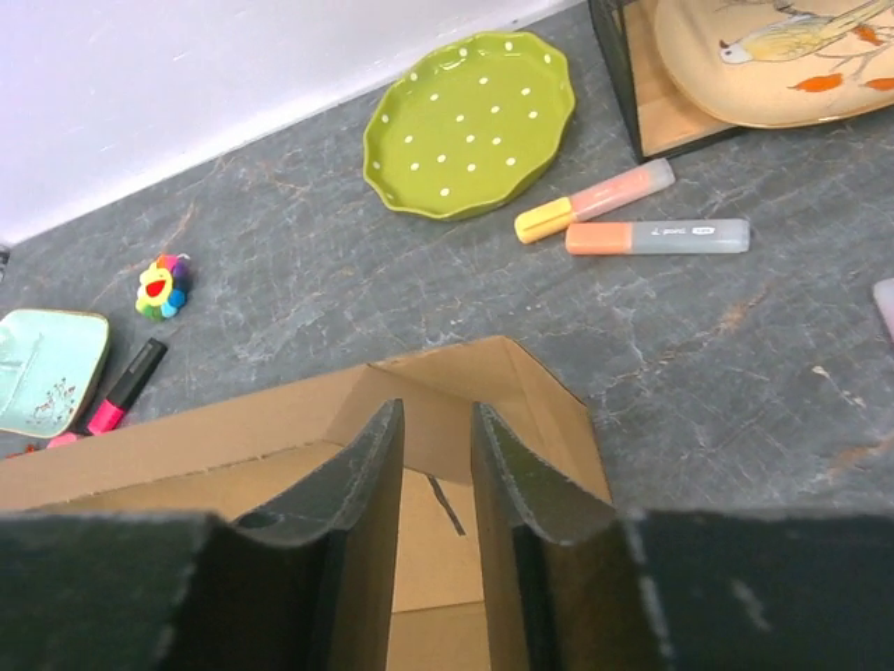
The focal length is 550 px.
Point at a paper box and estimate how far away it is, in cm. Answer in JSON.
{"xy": [225, 457], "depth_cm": 20.4}
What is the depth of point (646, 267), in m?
0.38
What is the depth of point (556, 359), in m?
0.38
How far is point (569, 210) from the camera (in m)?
0.40
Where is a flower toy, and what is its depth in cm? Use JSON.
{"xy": [162, 292], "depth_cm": 55.8}
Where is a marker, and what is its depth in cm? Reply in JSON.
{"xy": [708, 236], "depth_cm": 35.6}
